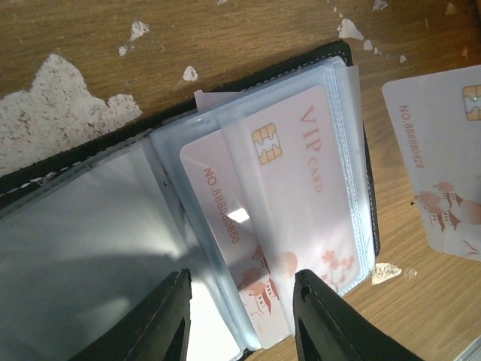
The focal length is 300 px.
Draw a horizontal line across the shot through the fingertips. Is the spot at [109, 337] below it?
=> Yes.
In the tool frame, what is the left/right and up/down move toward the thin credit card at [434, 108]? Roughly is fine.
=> Right: 6 centimeters, then up: 5 centimeters.
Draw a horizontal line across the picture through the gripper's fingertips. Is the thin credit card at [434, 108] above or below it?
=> Above.
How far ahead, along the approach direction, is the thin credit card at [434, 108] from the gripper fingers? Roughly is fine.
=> 2 centimeters.
